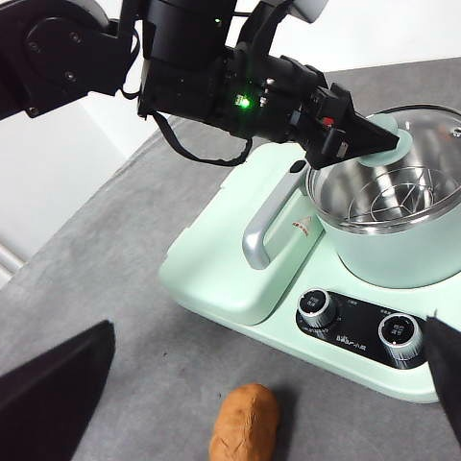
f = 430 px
You point straight at the lid at pixel column 444, row 130 after moving 15.8 cm to the right and 1.3 cm up.
Looking down the gripper's axis, the fingertips are behind the lid at pixel column 444, row 130 by 29.4 cm.
